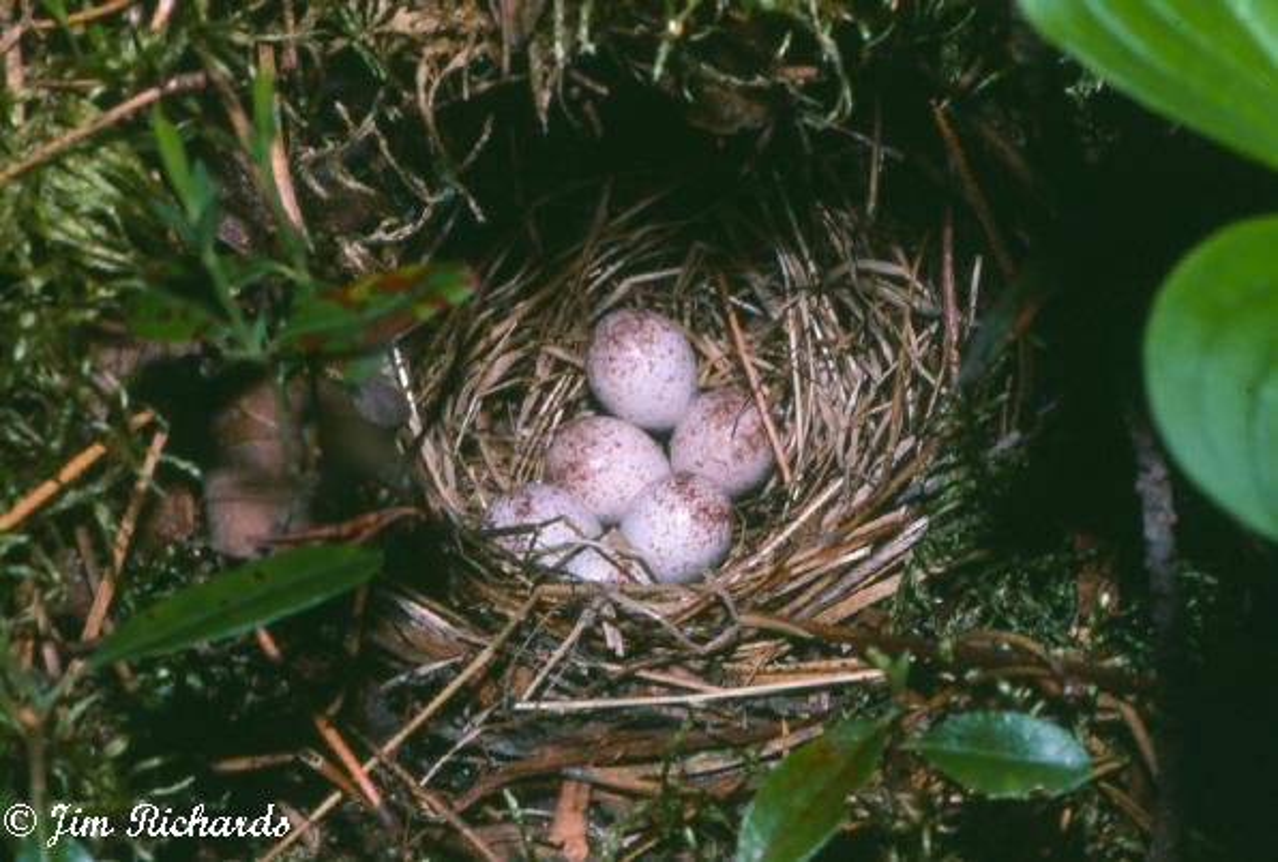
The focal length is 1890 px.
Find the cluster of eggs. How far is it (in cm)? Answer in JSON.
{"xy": [640, 464], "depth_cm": 25.8}
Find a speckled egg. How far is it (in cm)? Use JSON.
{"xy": [605, 464], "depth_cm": 25.6}
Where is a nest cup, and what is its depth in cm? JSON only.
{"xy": [803, 363], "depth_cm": 25.2}
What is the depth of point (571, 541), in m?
0.240
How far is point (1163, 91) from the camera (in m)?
0.152
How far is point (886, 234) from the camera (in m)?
0.233
